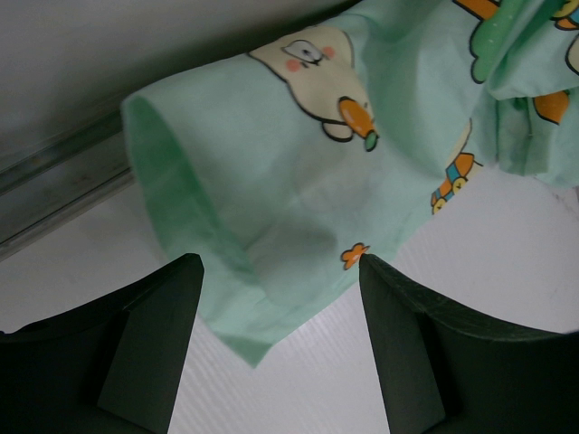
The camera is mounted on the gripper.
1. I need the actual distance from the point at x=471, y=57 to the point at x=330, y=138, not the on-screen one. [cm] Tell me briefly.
It's about 9.0cm.
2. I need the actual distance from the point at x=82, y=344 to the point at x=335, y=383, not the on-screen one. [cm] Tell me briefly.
It's about 20.0cm.
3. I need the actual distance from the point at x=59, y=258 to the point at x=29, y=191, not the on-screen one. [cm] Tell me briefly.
It's about 3.0cm.
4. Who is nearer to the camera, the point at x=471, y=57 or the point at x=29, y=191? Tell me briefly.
The point at x=29, y=191, by the look of it.
